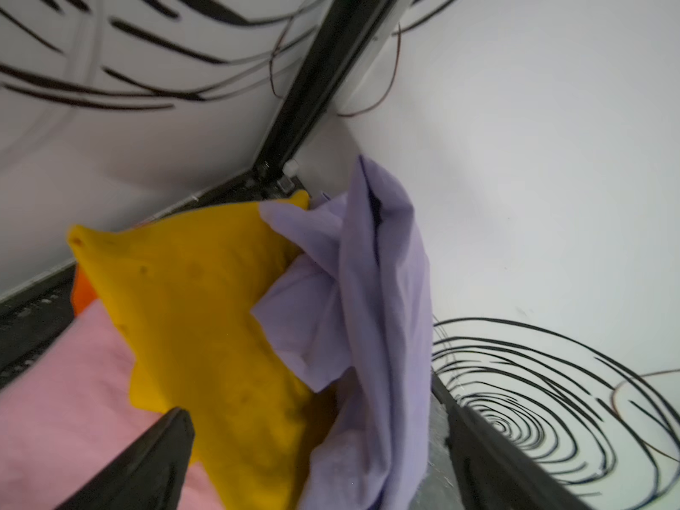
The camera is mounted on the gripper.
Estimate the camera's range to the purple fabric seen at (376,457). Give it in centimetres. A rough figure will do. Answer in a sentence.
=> The estimated depth of the purple fabric seen at (376,457) from the camera is 11 cm.
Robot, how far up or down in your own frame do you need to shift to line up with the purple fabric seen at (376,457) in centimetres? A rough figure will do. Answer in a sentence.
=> The gripper's vertical error to the purple fabric seen at (376,457), expressed in its own frame, is 3 cm down.
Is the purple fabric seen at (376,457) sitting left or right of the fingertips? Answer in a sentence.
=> In this image, the purple fabric seen at (376,457) sits on the gripper's right.
